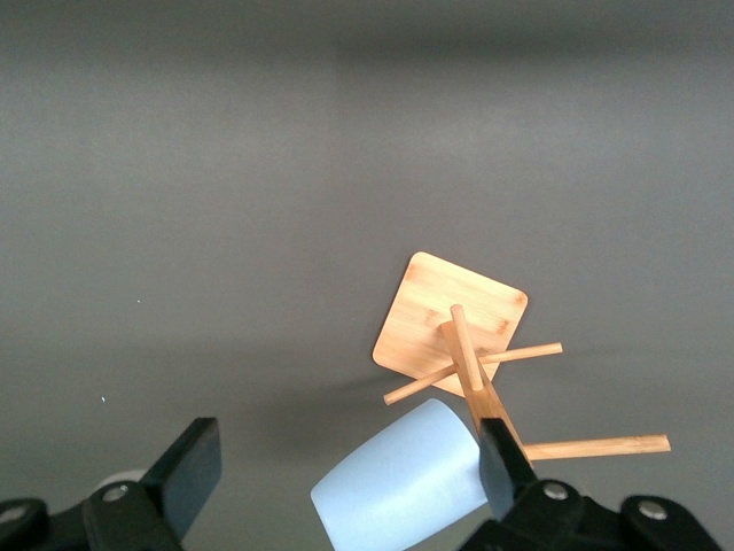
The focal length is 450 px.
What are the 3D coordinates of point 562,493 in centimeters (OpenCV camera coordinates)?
(4.5, 5.0, 10.2)

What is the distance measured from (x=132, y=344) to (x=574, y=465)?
63.7cm

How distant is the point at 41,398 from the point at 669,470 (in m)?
0.891

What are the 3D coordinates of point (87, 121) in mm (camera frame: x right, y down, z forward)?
(-369, -204, 575)

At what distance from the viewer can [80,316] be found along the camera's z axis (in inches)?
24.16

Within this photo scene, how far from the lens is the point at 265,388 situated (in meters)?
0.616

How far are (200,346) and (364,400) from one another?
0.238 m

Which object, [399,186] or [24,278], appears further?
[24,278]

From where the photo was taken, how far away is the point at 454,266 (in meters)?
0.572

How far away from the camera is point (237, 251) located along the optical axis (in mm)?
591

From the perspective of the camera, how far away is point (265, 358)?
610mm

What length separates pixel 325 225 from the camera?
0.580 meters

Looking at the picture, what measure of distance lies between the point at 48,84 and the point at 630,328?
2.704 ft

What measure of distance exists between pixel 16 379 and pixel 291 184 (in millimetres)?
490

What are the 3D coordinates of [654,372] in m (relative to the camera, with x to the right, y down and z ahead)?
(0.380, 0.127, 0.588)

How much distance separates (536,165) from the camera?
55.7 centimetres

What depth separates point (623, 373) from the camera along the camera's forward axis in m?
0.589

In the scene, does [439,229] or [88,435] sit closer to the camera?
[439,229]

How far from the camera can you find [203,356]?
61.4cm

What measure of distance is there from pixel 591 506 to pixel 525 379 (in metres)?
0.524

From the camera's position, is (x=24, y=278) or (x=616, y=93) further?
(x=24, y=278)
